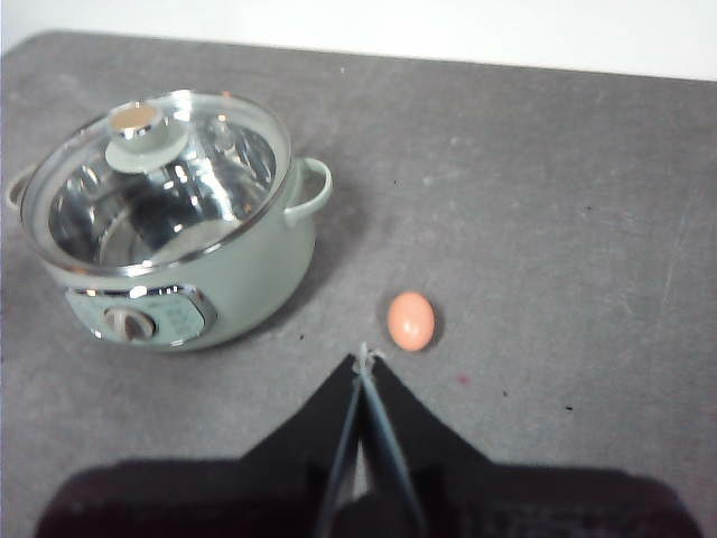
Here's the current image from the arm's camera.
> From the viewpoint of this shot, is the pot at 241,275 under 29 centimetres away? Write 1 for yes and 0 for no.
0
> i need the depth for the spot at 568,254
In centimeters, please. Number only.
51.9
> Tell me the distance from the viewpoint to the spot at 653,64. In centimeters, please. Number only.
69.1
